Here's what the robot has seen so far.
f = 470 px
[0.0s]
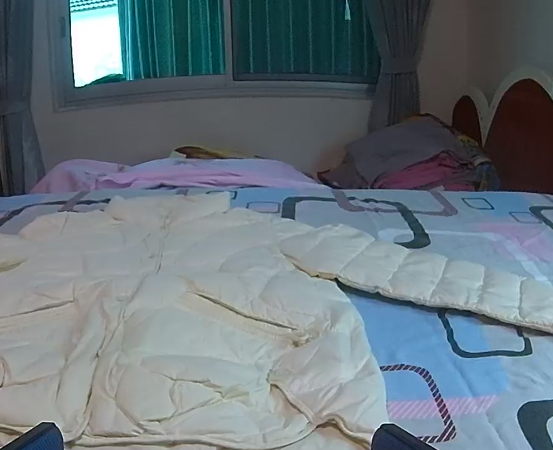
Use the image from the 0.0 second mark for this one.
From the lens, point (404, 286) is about 21.9 in away.
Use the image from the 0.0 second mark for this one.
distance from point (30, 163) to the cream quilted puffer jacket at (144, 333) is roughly 78.4 in
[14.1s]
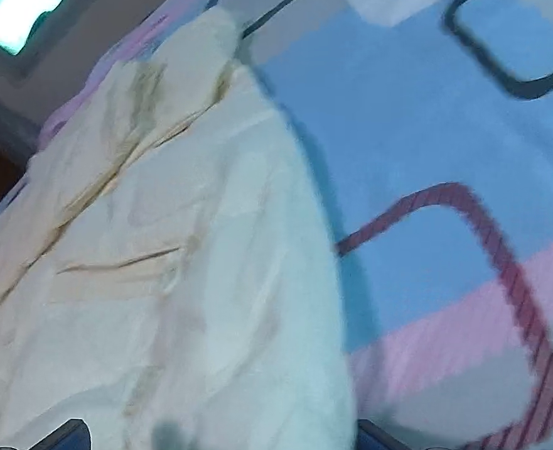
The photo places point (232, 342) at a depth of 6.6 in.
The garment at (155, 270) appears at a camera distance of 9.8 in.
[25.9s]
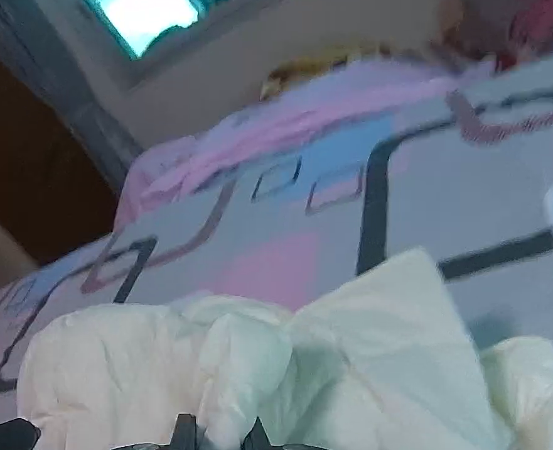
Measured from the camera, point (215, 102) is 77.1 in away.
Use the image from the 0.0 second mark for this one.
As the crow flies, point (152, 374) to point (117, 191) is 28.8 in.
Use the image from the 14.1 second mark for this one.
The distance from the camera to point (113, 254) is 11.2 in.
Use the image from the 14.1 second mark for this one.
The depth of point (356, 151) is 9.1 in.
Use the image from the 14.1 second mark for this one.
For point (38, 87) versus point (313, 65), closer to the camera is point (313, 65).
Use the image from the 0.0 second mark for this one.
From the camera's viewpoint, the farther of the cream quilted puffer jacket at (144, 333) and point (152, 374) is the cream quilted puffer jacket at (144, 333).
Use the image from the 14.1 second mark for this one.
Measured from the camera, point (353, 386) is 6.2 in away.
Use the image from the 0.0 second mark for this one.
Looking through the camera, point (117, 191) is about 39.4 in away.
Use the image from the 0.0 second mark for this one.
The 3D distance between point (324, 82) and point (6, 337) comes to 81.2 in.
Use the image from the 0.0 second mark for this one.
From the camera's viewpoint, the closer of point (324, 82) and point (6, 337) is point (6, 337).
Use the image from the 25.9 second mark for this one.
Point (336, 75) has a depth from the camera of 33.8 in.
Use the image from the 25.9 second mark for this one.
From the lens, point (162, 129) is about 80.5 in away.
